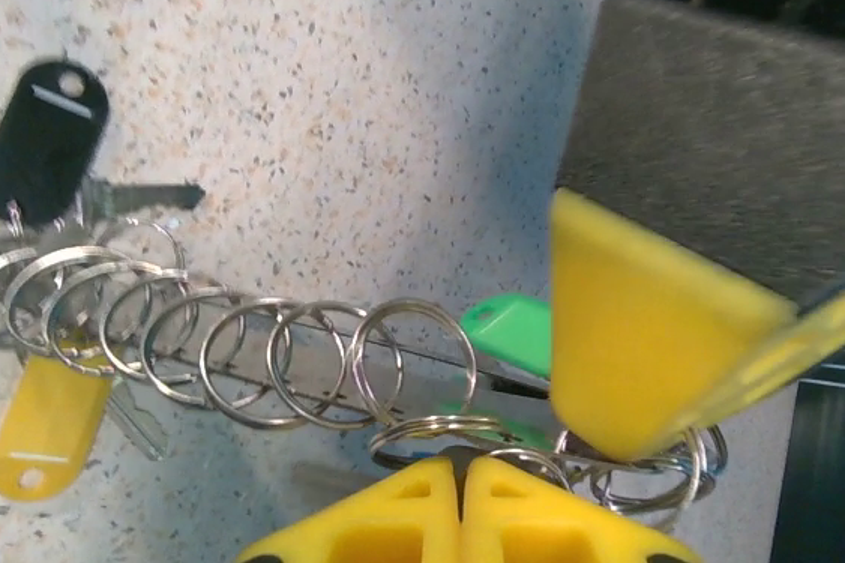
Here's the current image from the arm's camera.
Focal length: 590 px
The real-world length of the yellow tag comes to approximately 36mm.
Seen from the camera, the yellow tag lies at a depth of 161mm.
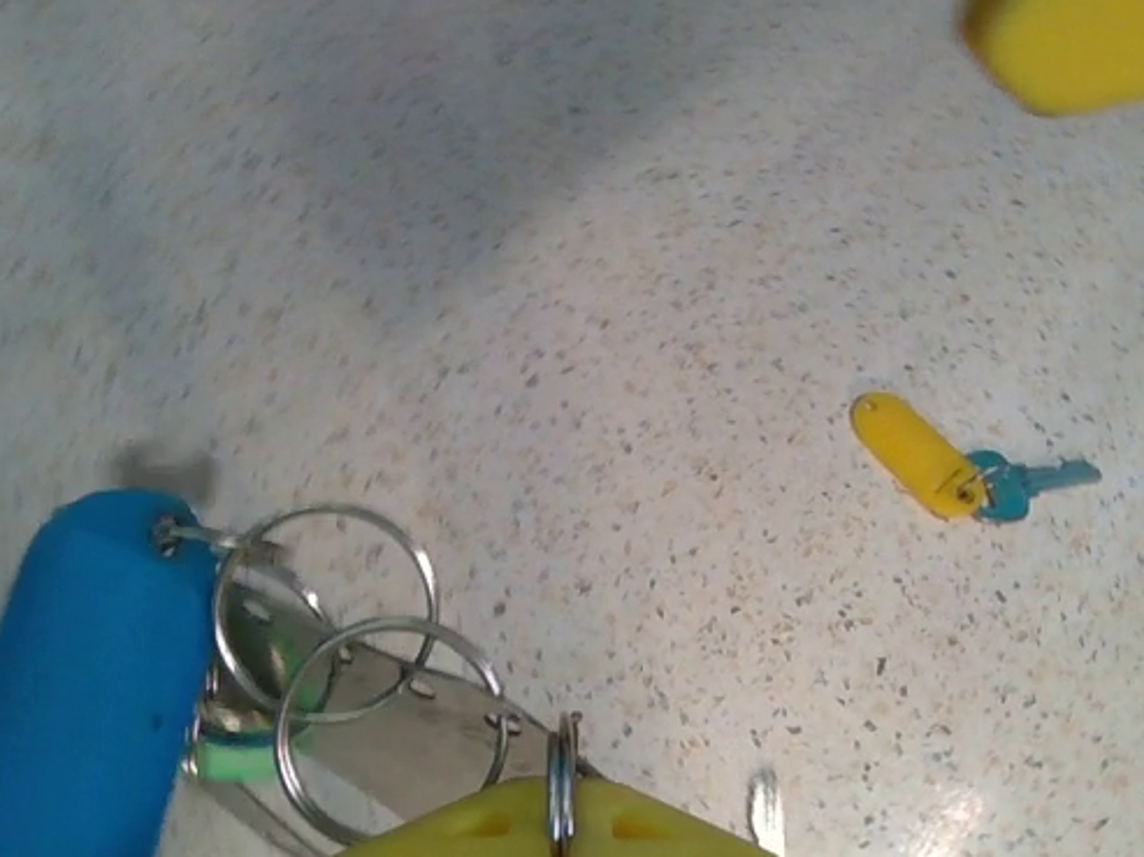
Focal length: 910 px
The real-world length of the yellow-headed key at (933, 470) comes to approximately 50mm.
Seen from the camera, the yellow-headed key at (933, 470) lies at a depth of 281mm.
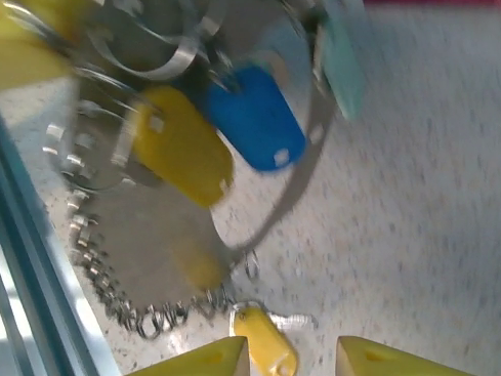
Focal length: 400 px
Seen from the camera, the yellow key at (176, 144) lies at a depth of 111mm.
